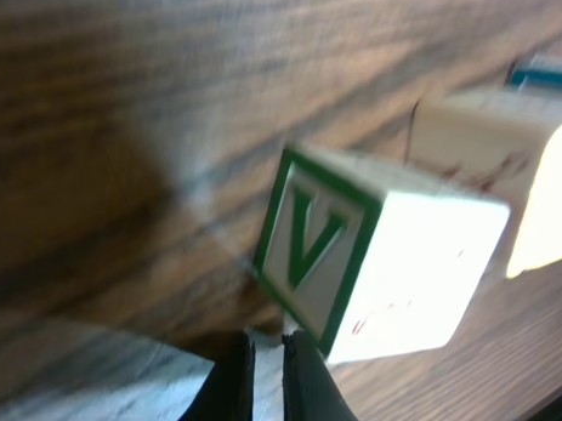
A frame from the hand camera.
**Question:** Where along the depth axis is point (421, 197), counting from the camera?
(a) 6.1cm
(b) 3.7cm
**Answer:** (a)

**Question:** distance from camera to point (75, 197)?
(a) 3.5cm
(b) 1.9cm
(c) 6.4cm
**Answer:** (c)

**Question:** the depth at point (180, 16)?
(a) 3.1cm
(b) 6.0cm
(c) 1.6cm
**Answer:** (b)

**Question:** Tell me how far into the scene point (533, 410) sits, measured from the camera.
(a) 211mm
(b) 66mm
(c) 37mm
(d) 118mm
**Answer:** (a)

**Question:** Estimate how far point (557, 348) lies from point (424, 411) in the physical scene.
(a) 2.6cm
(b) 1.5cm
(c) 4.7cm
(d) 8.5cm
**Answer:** (d)

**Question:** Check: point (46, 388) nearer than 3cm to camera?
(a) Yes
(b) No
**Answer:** (b)

